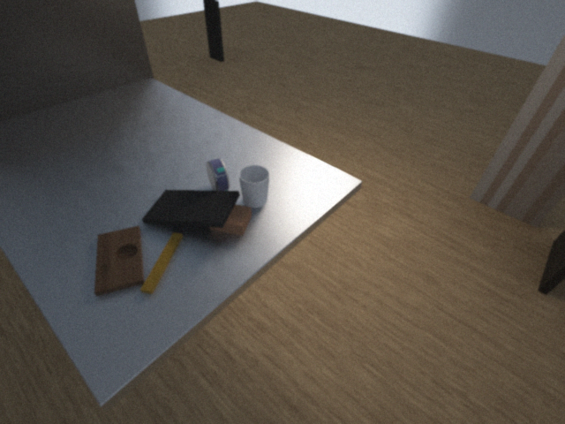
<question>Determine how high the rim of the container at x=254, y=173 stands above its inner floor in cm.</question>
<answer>8</answer>
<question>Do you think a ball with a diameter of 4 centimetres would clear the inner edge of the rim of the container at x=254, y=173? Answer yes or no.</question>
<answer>Yes</answer>
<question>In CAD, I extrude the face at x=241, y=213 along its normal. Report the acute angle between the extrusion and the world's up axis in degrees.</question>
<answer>1</answer>
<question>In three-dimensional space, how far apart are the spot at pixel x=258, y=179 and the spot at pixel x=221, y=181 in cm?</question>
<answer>9</answer>
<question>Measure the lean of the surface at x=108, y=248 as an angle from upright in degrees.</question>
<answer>90</answer>
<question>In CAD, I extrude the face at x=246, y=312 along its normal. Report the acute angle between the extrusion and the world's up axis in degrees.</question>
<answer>0</answer>
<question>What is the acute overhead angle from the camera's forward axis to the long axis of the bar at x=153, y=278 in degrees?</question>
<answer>8</answer>
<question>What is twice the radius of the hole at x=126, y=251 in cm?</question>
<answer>4</answer>
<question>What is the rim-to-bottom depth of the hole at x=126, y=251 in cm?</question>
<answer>1</answer>
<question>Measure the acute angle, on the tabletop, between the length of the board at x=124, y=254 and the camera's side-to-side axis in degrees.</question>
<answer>69</answer>
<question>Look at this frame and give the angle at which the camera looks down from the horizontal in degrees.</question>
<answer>43</answer>
